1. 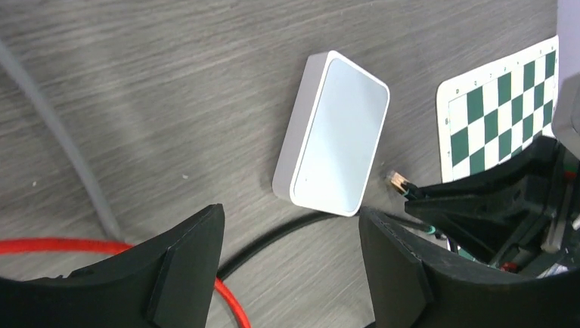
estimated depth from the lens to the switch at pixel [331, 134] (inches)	8.8
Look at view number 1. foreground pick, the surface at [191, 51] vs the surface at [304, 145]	surface at [191, 51]
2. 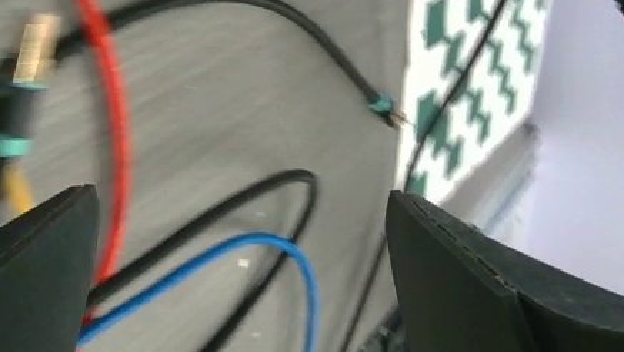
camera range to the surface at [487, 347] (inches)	3.7
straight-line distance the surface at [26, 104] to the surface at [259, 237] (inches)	7.5
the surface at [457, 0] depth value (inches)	18.9
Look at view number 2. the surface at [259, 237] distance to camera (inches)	13.5
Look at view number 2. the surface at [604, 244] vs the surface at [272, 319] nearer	surface at [272, 319]
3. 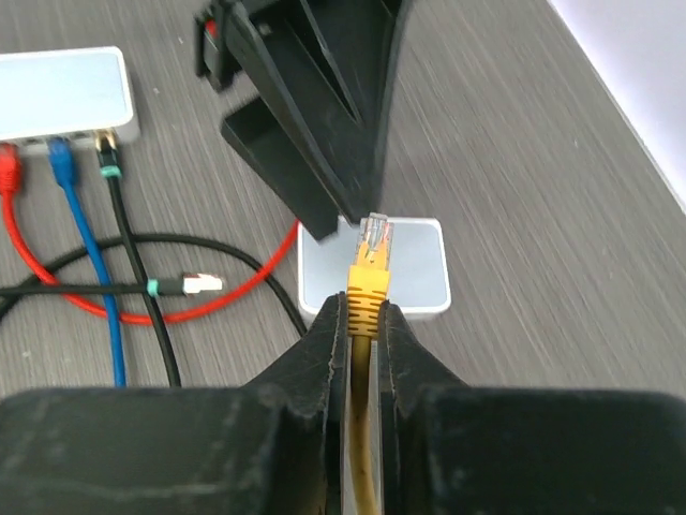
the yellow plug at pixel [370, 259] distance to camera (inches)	5.7
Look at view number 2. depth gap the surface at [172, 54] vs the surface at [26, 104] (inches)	3.3
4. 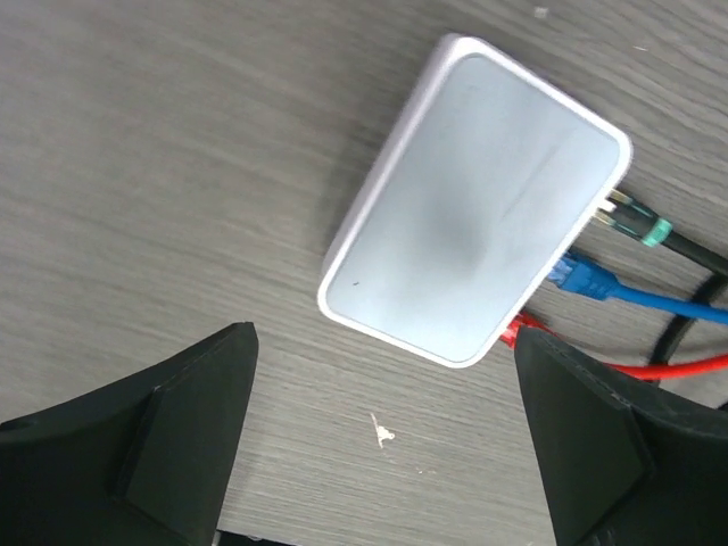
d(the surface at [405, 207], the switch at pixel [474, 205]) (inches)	0.9
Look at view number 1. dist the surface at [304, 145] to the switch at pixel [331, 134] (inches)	0.9
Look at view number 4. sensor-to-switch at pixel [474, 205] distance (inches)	6.3
